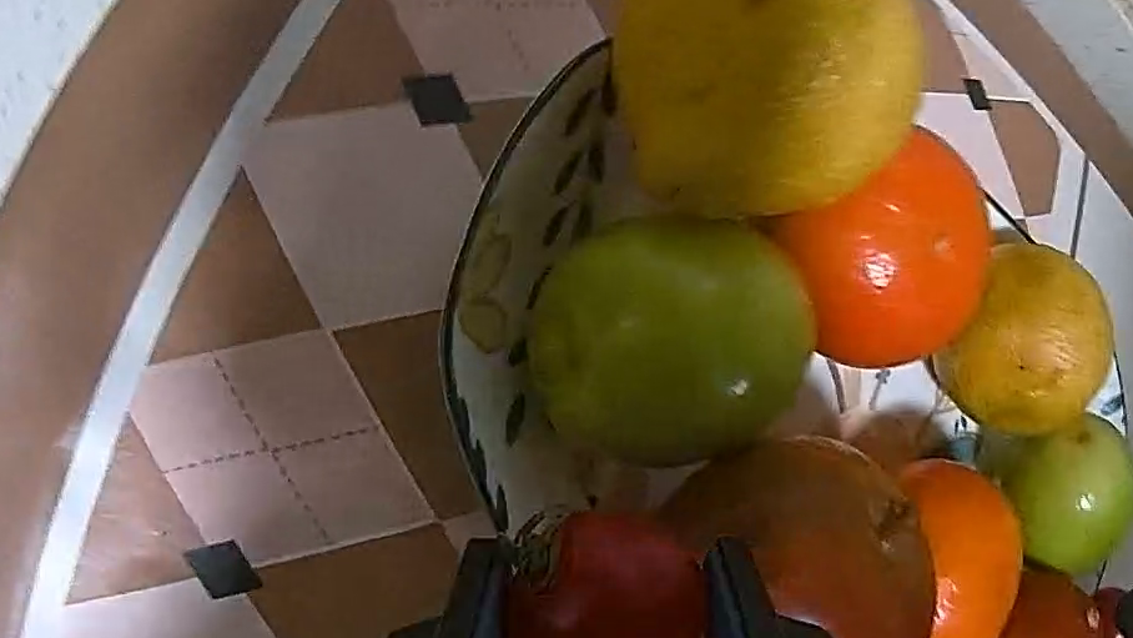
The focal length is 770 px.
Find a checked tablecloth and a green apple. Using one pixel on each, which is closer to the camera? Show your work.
Checked tablecloth: at (298, 310), depth ~ 16.1 cm
Green apple: at (673, 341), depth ~ 13.8 cm
Depths: 13.8 < 16.1
Answer: green apple
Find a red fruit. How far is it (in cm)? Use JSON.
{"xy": [604, 611], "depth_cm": 10.2}
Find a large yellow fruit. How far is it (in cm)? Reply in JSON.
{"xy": [773, 60], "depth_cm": 11.9}
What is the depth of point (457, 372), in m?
0.147
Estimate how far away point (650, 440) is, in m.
0.147
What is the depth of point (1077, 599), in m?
0.197
